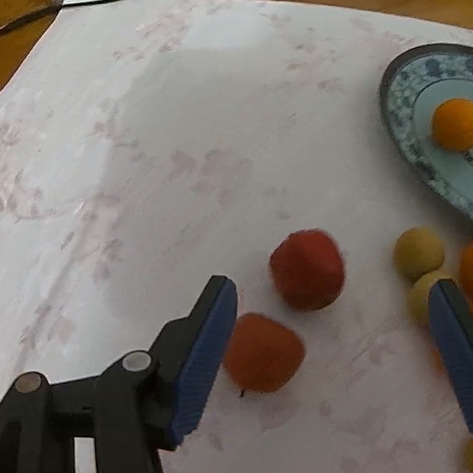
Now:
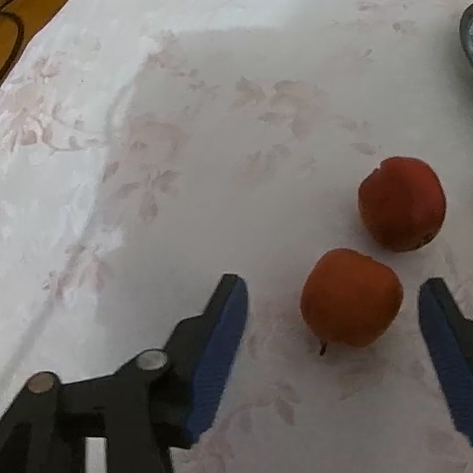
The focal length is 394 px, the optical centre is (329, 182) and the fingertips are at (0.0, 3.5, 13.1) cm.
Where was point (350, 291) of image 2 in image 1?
[259, 347]
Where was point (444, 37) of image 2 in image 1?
[368, 92]
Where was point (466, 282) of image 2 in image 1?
[372, 333]
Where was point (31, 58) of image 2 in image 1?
out of view
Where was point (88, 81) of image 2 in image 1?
[44, 151]
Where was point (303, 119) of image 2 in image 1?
[229, 189]
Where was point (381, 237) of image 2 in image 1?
[288, 300]
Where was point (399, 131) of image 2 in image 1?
[316, 194]
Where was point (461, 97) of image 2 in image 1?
[378, 156]
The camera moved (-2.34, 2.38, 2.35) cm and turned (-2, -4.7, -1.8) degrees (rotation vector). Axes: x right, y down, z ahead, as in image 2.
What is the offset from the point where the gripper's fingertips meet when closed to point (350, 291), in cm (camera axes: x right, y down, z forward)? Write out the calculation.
Same point in image 1: (259, 347)
Lens distortion: too large to triangulate
Depth ≈ 11.1 cm
Right of the camera = (x - centre x) · depth / focal length = (350 - 329) · 11.1 / 394 = 0.6 cm
Down from the camera = (y - centre y) · depth / focal length = (291 - 182) · 11.1 / 394 = 3.1 cm
Offset = (right, down, depth) - fingertips = (0.6, 3.1, 11.1) - (0.0, 3.5, 13.1) = (0.6, -0.4, -2.0) cm
Is that point where the fingertips would close? yes
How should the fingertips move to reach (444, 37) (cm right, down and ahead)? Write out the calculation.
Same point in image 1: (368, 92)
Lens distortion: too large to triangulate
Depth ≈ 23.3 cm
Right of the camera ≈ 7.4 cm
Down from the camera ≈ -9.3 cm
Offset = (right, down, depth) - fingertips = (7.4, -9.3, 23.3) - (0.0, 3.5, 13.1) = (7.4, -12.8, 10.2) cm
Is that point where the fingertips would close? no
